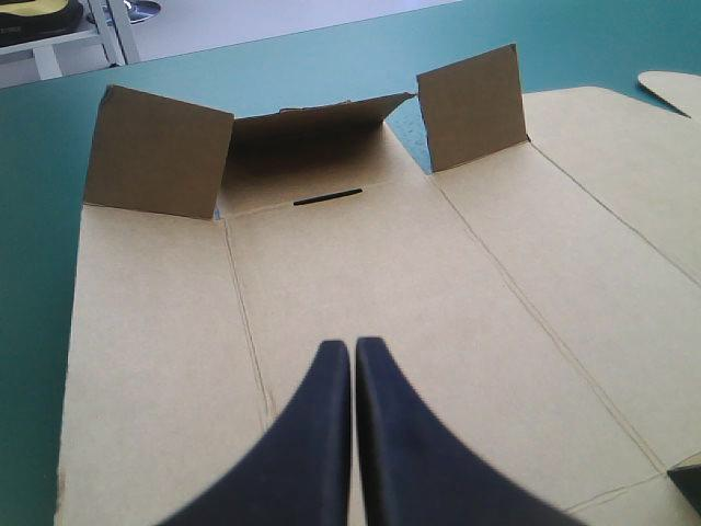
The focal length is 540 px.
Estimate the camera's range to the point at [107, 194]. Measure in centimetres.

40 cm

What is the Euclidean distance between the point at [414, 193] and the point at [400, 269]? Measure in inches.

4 in

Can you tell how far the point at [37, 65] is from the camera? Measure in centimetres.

266 cm

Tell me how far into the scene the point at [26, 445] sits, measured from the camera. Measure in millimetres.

290 mm

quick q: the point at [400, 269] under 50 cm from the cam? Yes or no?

yes

